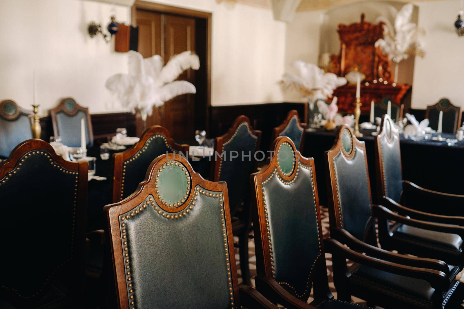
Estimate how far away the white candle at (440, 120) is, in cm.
406.2
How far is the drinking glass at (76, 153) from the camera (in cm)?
272.5
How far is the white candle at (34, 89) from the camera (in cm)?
291.6
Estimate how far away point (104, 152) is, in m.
3.162
